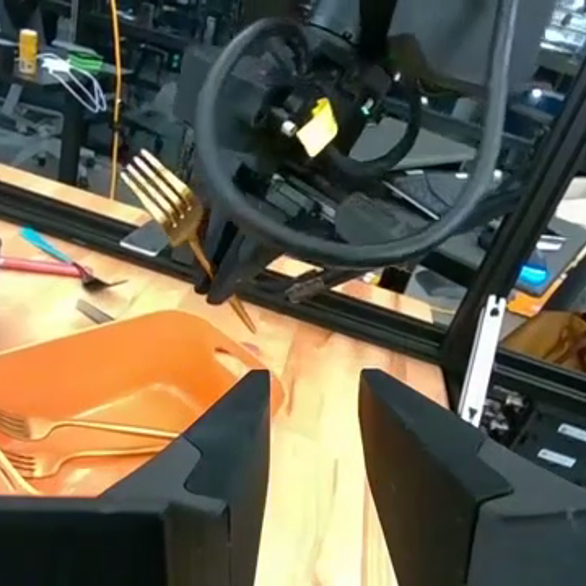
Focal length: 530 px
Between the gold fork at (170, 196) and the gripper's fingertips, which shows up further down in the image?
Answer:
the gripper's fingertips
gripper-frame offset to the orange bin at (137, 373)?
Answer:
left 12.1 cm, down 16.3 cm, forward 31.2 cm
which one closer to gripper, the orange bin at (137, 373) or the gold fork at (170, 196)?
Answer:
the gold fork
